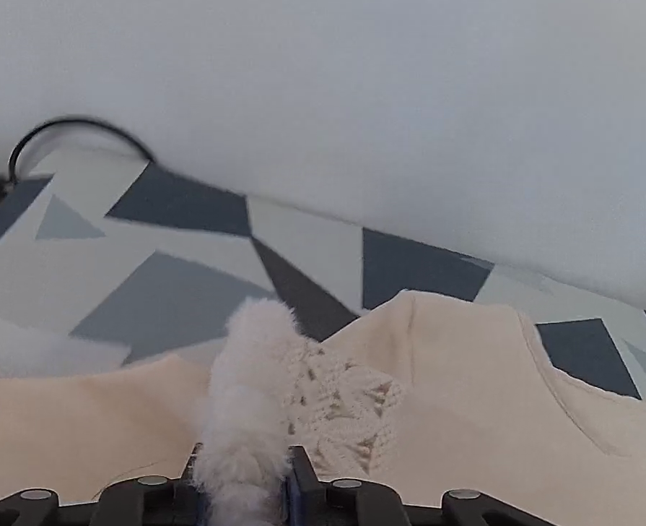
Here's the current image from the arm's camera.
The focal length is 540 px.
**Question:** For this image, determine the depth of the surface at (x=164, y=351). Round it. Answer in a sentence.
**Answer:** The camera sees the surface at (x=164, y=351) at a depth of 25 cm.

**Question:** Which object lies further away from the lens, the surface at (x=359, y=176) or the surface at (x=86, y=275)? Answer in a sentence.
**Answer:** Of the two, the surface at (x=359, y=176) and the surface at (x=86, y=275), the farther is the surface at (x=359, y=176).

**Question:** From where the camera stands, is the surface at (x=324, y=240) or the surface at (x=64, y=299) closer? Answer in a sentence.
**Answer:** Between the surface at (x=324, y=240) and the surface at (x=64, y=299), the one that comes first in depth is the surface at (x=64, y=299).

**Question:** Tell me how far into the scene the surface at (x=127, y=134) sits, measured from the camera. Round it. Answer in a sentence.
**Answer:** Measured from the camera, the surface at (x=127, y=134) is 42 cm away.

